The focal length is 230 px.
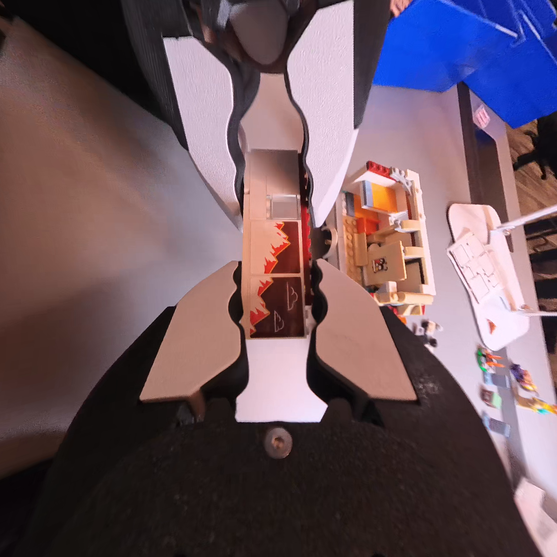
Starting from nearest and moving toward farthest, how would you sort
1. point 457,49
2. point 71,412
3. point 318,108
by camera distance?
1. point 318,108
2. point 71,412
3. point 457,49

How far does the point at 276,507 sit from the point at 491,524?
3.9 cm

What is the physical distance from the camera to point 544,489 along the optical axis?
0.341 meters

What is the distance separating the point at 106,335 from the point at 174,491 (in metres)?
0.137

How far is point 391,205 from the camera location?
0.726ft

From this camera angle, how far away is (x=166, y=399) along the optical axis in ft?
0.201

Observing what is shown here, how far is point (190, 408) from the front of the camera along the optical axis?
63mm

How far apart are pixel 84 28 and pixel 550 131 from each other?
8.888 feet

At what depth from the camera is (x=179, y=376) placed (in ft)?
0.219

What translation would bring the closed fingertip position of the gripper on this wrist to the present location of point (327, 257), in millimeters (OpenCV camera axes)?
(48, -12, 81)

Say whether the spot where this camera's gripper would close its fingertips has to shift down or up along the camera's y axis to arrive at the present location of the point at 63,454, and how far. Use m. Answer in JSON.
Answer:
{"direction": "down", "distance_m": 0.047}

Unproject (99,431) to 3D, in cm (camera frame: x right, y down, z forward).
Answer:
(-4.2, 3.6, 5.5)

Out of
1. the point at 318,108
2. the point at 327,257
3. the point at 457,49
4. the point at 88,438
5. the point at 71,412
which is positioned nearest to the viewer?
the point at 88,438

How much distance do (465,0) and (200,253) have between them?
0.577 metres

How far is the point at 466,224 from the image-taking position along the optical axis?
37.1 cm

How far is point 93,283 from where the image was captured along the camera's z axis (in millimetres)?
149

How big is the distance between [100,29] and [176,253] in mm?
157

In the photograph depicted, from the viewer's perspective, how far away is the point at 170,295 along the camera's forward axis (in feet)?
0.550

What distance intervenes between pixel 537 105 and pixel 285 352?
74.8 cm

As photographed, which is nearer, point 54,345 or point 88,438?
point 88,438

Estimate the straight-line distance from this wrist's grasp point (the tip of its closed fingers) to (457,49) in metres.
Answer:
0.416

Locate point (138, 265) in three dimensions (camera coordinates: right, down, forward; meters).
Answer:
(-0.097, -0.009, 0.162)

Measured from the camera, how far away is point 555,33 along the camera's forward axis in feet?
1.712

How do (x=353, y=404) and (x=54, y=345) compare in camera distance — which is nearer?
(x=353, y=404)

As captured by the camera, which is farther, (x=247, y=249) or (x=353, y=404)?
(x=247, y=249)

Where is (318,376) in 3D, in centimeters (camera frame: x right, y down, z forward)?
(1.2, 3.0, 7.2)

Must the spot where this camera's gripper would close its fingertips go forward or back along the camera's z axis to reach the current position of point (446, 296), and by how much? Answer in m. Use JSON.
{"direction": "forward", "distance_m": 0.175}
